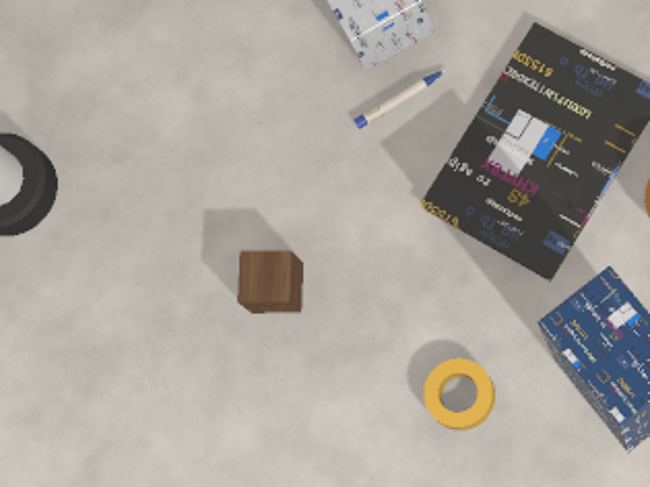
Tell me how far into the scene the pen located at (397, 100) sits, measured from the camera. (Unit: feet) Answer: Close to 4.4 feet.
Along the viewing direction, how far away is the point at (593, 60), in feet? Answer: Maybe 4.3 feet.
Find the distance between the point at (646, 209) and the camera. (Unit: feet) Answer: Somewhere near 4.1 feet.
